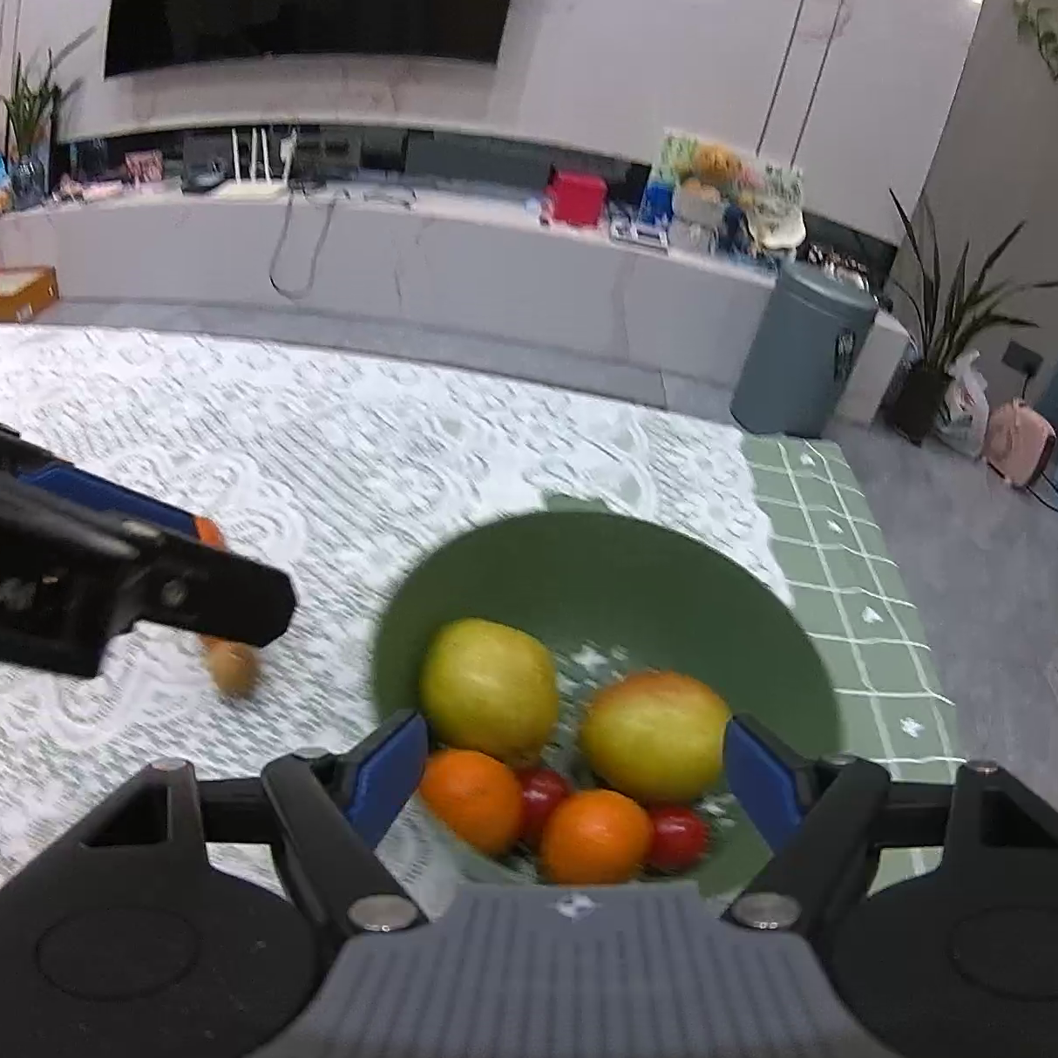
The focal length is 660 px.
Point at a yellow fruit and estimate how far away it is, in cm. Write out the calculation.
Position in the image: (487, 676)
Edges: (422, 668), (558, 709)
Size in the image = √((558 − 422)² + (709 − 668)²) = 142 px
True size ≈ 6.1 cm
Depth = focal length × true size / size in the image = 660 × 6.1 / 142 = 28.4 cm
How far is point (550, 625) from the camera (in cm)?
34.8
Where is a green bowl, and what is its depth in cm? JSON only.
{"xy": [618, 593], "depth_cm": 34.3}
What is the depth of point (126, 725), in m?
0.264
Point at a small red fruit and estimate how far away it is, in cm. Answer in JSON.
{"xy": [681, 834], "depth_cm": 26.6}
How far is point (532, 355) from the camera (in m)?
1.585
